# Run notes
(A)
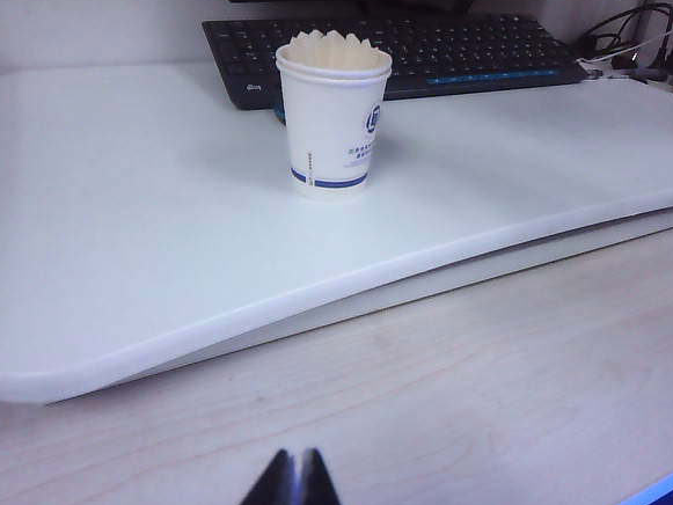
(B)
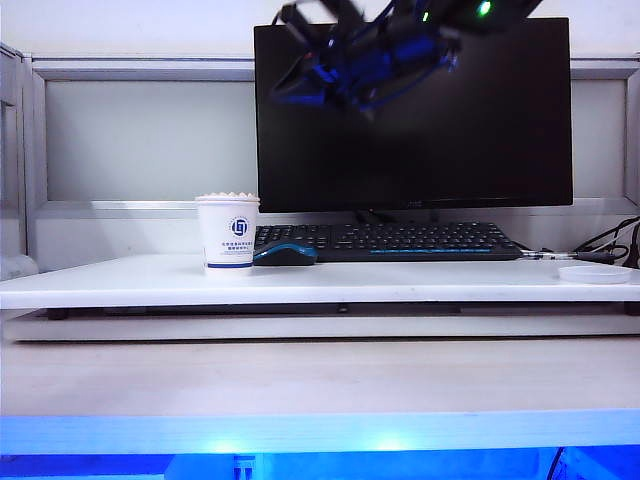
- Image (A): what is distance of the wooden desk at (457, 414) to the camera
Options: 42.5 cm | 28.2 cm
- 28.2 cm
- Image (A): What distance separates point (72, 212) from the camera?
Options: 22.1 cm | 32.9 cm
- 32.9 cm
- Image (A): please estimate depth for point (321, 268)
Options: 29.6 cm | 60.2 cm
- 29.6 cm
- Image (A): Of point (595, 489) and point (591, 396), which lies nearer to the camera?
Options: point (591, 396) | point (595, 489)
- point (595, 489)
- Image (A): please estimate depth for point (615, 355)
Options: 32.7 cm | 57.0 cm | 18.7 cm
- 32.7 cm
